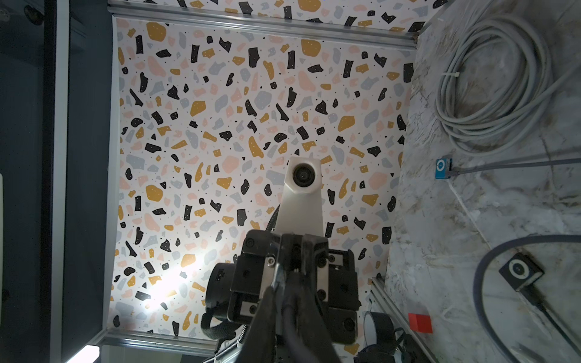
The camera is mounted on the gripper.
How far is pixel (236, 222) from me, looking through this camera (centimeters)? About 71.5 cm
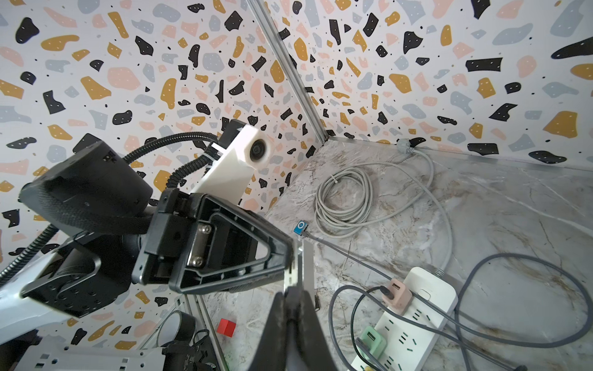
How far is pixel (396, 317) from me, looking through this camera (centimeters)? About 35.3 cm
